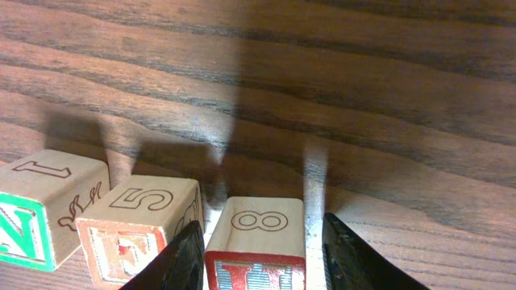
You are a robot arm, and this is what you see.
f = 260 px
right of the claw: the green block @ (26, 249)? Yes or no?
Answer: no
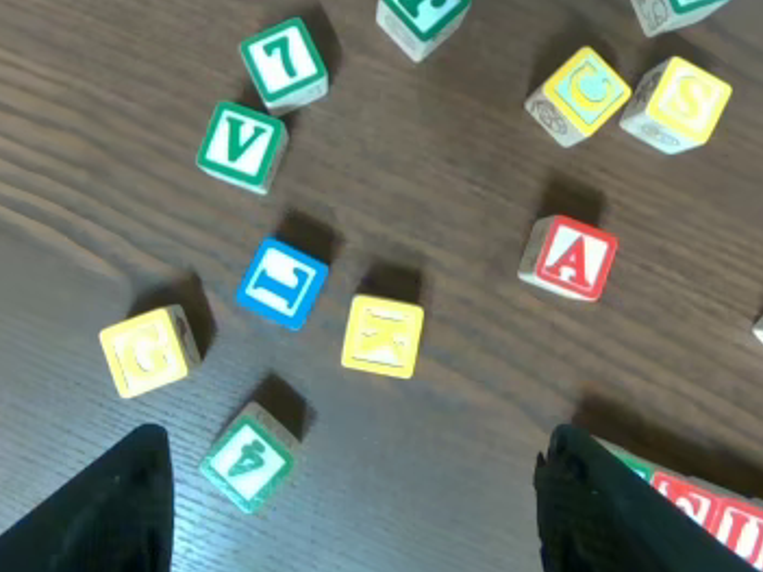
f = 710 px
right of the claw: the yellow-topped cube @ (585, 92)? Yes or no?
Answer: yes
